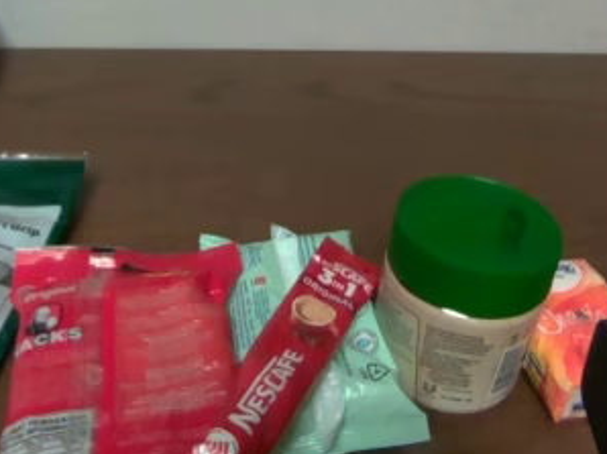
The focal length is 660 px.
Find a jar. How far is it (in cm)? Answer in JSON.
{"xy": [475, 249], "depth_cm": 25.0}
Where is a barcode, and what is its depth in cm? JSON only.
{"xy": [512, 361], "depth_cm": 26.9}
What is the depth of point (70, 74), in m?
0.565
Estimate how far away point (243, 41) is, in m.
0.612
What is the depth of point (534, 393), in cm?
29.3
